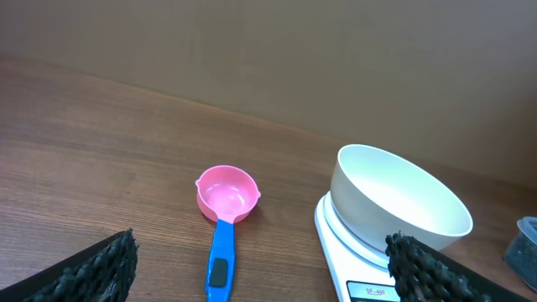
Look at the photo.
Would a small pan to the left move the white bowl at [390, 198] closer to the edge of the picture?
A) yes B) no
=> A
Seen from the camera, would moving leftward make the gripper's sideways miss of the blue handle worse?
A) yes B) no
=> B
